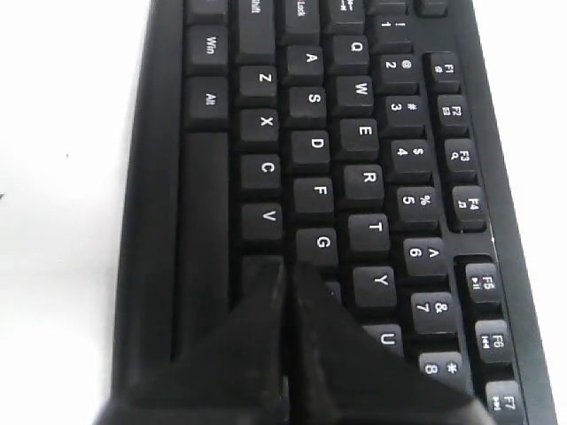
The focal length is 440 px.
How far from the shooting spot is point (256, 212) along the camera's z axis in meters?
0.156

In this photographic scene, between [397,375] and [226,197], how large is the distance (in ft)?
0.344

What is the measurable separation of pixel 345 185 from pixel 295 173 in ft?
0.064

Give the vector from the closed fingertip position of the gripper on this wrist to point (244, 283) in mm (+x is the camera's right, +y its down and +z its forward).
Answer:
(-15, -3, 28)

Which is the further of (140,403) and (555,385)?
(555,385)

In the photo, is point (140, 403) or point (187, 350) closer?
point (140, 403)

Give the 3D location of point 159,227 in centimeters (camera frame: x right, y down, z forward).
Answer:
(-4.5, 1.2, 15.7)

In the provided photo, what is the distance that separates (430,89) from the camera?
177 mm

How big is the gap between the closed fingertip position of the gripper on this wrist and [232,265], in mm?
38

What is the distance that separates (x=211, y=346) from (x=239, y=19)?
0.478 feet

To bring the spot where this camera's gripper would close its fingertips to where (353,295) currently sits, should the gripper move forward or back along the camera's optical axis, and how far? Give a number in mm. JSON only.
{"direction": "forward", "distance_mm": 29}

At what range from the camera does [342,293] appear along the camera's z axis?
0.151 meters

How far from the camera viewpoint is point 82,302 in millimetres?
162

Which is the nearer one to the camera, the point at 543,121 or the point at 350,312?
the point at 350,312

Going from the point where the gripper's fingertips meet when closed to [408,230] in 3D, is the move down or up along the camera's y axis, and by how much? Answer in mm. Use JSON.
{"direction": "up", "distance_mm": 20}

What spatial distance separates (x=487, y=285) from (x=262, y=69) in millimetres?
116

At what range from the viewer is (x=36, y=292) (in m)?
0.162

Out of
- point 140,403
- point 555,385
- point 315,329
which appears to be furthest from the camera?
point 555,385

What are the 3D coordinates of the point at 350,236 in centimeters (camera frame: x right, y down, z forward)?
(2.4, 1.5, 15.5)

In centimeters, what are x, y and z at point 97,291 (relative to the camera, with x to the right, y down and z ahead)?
(-6.9, 3.6, 16.4)

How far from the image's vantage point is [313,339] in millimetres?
76

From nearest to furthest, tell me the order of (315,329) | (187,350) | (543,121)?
(315,329) → (187,350) → (543,121)

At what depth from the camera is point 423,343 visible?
0.147 metres

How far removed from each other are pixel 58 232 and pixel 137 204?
0.035m

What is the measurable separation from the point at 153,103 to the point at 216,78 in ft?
0.087

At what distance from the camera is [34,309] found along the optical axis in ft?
0.527

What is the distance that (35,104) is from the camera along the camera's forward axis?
184mm
